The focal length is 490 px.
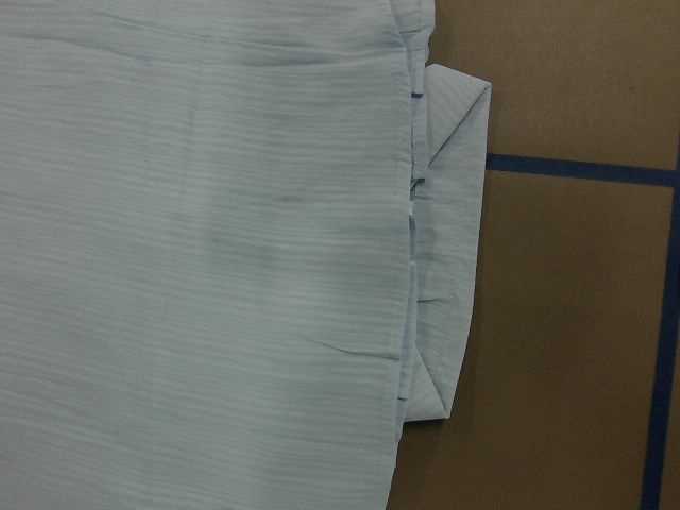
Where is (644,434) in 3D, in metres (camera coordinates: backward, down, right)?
(-0.272, 0.100, 0.168)

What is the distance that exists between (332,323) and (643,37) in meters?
0.253

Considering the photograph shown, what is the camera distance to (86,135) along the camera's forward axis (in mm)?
339

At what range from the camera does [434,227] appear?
298 millimetres

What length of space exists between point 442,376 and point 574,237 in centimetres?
11.2

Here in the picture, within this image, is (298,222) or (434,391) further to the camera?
(298,222)

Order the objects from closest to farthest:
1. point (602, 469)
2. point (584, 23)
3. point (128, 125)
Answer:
point (602, 469)
point (584, 23)
point (128, 125)

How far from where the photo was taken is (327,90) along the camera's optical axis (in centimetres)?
31.6

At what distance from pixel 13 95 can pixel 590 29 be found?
0.389m

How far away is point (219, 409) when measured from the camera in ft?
1.002

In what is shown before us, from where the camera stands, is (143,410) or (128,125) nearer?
(143,410)

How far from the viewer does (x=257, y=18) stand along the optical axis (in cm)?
32.9

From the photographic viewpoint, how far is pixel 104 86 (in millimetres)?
339

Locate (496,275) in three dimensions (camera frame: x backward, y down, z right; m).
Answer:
(-0.291, 0.013, 0.092)

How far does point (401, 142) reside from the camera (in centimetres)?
30.2

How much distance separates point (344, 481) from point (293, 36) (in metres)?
0.282

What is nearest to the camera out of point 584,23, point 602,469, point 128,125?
point 602,469

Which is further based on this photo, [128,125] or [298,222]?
[128,125]

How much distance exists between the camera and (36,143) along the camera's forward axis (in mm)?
344

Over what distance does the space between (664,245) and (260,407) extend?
25.5 centimetres

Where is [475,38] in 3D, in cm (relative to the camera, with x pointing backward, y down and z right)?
(-30.6, -13.4, 8.4)

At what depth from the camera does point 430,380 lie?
0.284m
